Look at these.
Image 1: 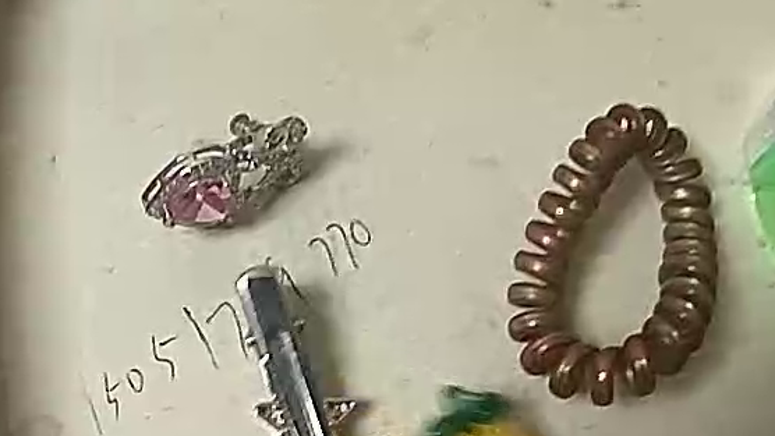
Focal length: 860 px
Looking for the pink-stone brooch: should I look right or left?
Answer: Left.
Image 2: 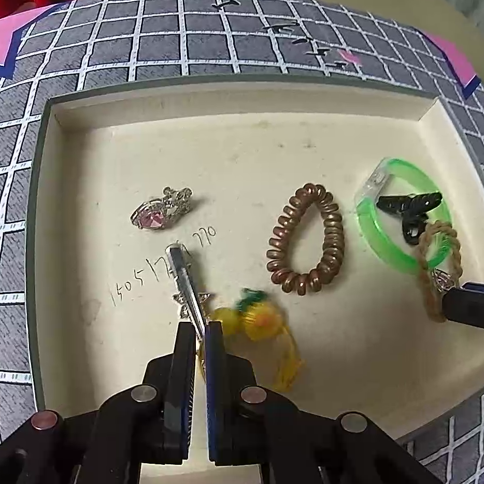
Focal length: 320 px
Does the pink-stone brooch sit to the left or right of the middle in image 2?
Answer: Left.
